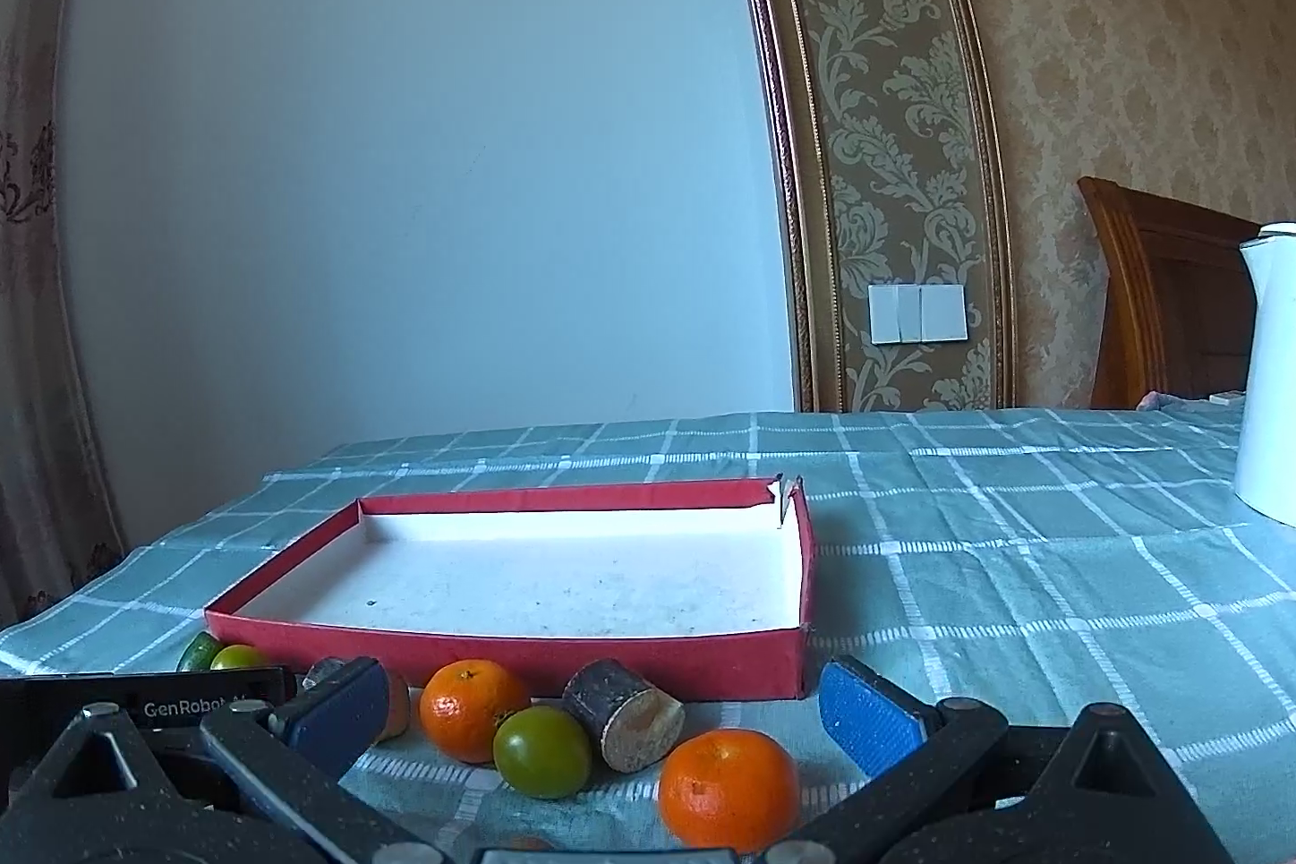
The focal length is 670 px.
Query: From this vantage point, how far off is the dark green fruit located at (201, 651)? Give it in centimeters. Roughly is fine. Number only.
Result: 30
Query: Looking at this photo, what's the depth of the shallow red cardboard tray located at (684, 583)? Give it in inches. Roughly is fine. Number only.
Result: 15
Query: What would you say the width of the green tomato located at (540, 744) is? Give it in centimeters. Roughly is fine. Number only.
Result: 3
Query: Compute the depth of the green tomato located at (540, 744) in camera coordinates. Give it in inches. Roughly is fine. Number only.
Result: 9
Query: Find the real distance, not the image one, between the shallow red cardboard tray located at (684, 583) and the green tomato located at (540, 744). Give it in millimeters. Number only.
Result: 176
